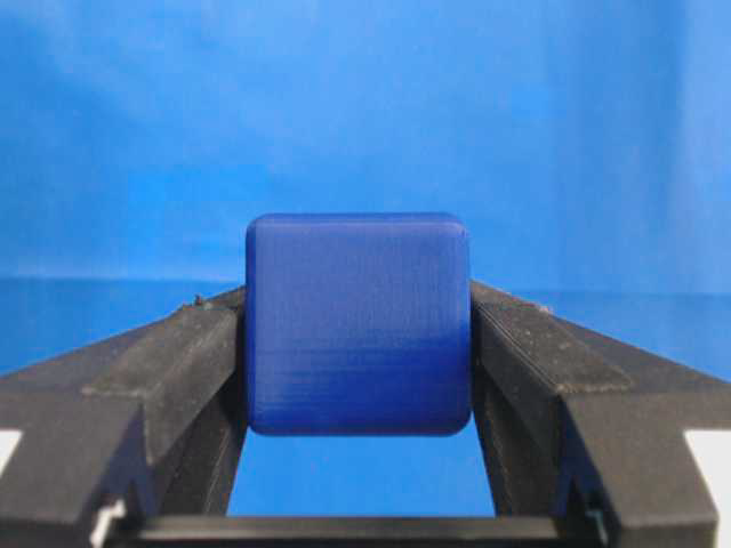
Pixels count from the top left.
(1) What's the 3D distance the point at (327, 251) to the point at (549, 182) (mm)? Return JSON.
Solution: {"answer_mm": 267}
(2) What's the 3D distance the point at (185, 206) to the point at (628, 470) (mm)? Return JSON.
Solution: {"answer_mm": 323}
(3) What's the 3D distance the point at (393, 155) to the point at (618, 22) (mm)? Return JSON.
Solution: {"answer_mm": 143}
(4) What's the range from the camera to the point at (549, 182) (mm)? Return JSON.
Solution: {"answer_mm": 379}
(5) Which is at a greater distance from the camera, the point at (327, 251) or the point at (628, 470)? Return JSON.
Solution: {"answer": "point at (327, 251)"}
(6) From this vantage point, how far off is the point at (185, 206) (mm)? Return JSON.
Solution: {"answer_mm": 381}
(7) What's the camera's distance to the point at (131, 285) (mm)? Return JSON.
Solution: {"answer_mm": 374}
